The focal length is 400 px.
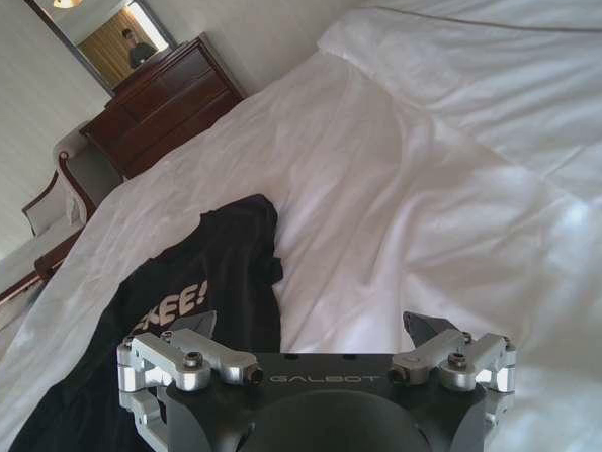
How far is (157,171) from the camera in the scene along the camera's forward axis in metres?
1.478

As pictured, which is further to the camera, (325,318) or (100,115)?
(100,115)

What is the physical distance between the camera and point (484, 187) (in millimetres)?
448

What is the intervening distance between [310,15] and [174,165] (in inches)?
94.99

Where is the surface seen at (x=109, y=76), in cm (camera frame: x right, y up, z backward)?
(-155.6, 121.9, -317.2)

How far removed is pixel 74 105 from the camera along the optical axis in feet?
10.728

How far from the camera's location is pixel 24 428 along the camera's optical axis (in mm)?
561

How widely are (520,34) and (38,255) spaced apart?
341.6 cm

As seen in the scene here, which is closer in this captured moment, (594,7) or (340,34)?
(594,7)

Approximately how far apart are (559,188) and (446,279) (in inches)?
5.31

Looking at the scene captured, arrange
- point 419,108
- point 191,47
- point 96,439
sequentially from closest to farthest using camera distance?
point 96,439 < point 419,108 < point 191,47

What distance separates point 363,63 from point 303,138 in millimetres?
292

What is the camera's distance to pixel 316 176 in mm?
731

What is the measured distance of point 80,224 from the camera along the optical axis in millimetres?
2992

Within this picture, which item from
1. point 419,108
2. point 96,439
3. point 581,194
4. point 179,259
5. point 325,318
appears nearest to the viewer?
point 581,194

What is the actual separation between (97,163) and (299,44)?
1.919 metres

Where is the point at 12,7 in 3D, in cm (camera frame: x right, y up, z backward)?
(-213.5, 162.1, -287.4)

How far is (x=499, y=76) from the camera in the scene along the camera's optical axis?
1.806 ft

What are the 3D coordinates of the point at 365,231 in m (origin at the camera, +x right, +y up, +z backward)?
(0.084, -0.007, -0.518)

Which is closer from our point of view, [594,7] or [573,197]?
[573,197]

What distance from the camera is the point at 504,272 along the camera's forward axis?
1.167 feet

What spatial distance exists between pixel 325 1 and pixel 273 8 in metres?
0.420

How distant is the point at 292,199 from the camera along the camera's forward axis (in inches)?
28.29
